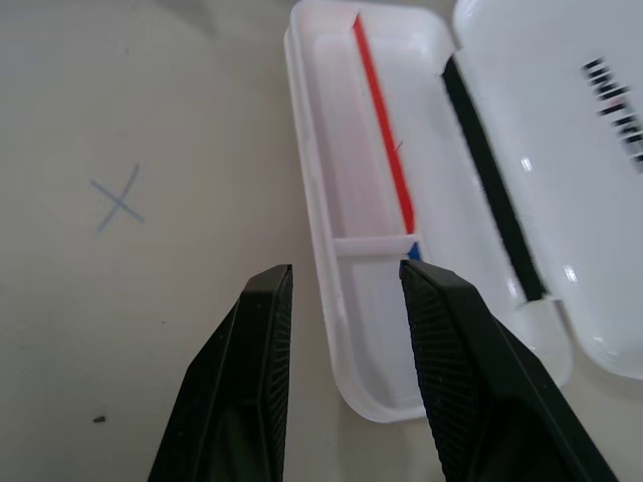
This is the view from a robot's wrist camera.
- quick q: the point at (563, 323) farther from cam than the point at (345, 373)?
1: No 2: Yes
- 2
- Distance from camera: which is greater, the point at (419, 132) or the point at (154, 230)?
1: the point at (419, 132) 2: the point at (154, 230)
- 1
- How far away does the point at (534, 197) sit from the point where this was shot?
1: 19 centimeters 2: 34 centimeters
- 1
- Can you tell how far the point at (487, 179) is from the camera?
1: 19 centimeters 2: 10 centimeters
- 1
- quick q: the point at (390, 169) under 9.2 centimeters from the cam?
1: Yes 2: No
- 2
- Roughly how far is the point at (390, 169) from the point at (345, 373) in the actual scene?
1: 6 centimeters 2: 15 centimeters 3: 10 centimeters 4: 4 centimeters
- 3
